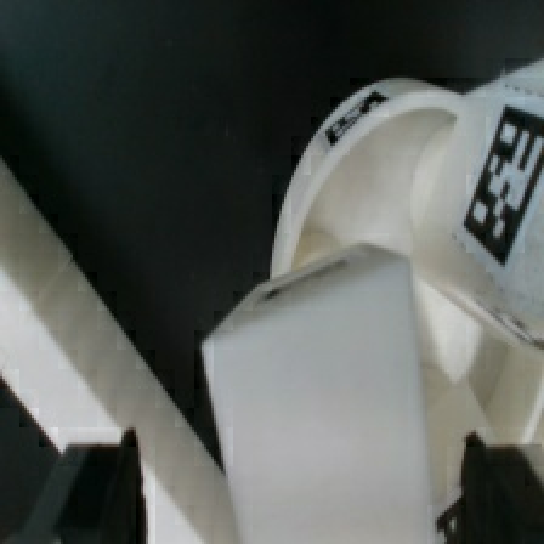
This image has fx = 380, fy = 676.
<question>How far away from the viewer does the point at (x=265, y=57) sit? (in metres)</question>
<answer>0.144 m</answer>
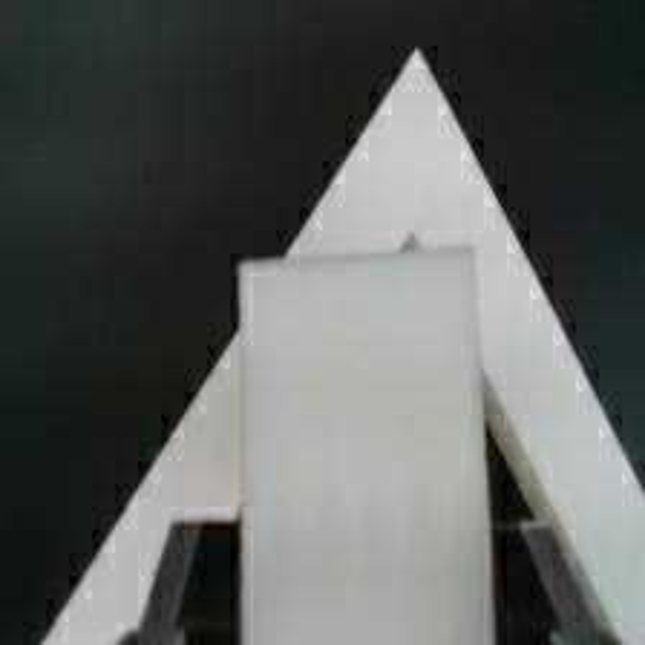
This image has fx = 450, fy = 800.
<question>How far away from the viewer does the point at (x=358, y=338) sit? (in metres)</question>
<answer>0.102 m</answer>
